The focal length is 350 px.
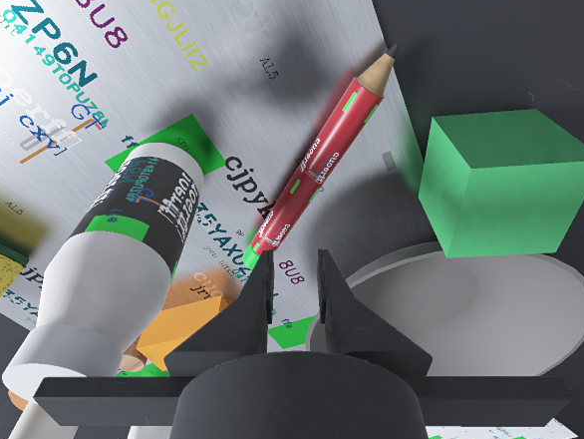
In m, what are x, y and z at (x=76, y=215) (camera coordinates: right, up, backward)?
(-0.134, 0.003, -0.218)

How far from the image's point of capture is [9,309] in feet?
0.916

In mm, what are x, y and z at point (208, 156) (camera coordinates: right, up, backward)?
(-45, 34, -191)

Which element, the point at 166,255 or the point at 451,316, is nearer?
the point at 166,255

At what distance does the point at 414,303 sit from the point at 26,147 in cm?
26.6

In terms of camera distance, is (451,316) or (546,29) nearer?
(546,29)

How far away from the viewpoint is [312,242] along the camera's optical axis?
0.232 metres

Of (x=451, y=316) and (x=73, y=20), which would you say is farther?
(x=451, y=316)

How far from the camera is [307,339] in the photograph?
0.745ft

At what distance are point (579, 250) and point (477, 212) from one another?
0.141m

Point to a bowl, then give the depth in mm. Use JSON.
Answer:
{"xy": [476, 309], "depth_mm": 268}

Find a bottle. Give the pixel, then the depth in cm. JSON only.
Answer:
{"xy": [112, 270], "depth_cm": 12.2}

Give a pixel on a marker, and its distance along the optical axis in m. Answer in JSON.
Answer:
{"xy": [323, 156], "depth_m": 0.173}

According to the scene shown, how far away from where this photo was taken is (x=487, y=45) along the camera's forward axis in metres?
0.157

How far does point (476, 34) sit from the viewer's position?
155mm

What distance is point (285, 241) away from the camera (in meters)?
0.231

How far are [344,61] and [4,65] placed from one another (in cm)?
15.7

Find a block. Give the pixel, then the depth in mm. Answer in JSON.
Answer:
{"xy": [503, 183], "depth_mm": 143}

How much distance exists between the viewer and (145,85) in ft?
0.548

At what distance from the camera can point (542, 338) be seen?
247 millimetres

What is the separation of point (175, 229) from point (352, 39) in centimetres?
11.4
